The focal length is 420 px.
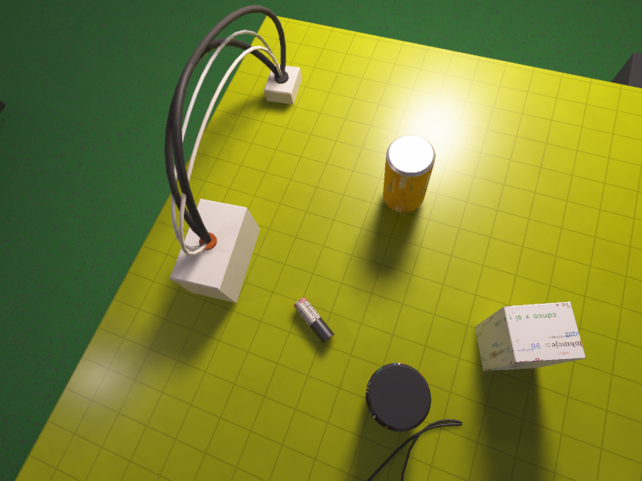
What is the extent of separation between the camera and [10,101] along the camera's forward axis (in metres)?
1.956

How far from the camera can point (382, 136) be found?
719mm

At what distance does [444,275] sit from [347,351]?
183 millimetres

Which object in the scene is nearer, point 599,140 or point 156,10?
point 599,140

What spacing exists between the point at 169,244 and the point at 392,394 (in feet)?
1.427

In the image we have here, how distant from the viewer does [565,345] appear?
1.461 feet

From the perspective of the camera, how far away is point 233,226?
59.1cm

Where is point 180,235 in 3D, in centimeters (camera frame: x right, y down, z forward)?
(-17.4, -0.6, 51.9)

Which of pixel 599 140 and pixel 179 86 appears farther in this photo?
pixel 599 140

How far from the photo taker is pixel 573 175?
65.8cm

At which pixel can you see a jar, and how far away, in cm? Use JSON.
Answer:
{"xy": [398, 397], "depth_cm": 43.7}

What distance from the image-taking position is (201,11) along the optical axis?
204.2cm

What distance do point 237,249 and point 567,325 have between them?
1.378 ft

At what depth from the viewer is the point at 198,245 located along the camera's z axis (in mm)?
572

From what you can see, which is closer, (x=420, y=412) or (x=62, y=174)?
(x=420, y=412)

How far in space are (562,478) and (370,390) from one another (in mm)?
291

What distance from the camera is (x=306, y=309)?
0.603 m

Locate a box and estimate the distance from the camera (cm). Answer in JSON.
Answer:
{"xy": [529, 337], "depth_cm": 45.2}

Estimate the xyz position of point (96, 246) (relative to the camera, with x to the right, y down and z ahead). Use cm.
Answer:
(-87.7, 2.4, 163.4)

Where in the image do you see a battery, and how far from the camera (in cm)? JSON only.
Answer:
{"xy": [314, 320], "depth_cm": 59.6}
